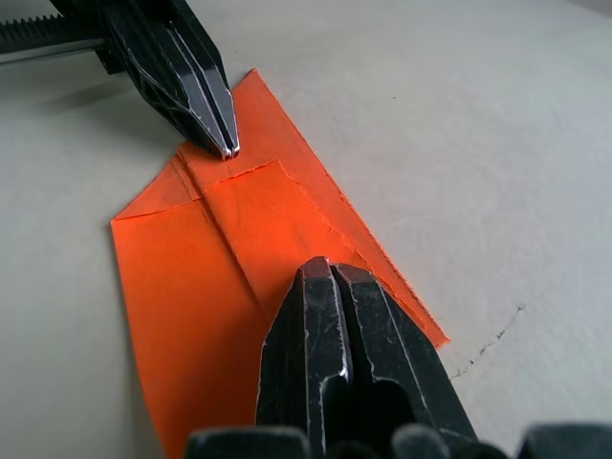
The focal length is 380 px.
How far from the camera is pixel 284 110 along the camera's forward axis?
0.154 meters

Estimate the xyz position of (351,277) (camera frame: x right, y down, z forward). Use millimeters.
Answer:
(11, 12, 88)

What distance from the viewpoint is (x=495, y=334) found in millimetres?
98

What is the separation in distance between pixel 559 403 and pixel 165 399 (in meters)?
0.091

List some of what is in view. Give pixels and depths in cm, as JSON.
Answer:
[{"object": "orange paper", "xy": [192, 276], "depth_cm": 10.4}]

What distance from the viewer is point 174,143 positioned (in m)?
0.142

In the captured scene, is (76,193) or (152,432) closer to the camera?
(152,432)

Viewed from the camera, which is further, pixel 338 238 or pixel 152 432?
pixel 338 238

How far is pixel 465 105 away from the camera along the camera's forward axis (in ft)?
0.527

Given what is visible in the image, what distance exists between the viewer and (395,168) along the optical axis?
0.445 feet

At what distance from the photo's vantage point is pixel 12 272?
0.345 ft

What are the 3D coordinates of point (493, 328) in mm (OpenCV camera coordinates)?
(50, 27, 99)

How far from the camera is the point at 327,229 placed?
0.116 meters

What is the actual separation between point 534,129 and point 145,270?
155mm

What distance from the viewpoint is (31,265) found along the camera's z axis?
10.7 cm

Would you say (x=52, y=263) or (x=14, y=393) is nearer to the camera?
(x=14, y=393)

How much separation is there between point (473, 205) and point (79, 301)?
0.408 feet

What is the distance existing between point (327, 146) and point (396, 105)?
0.041 metres
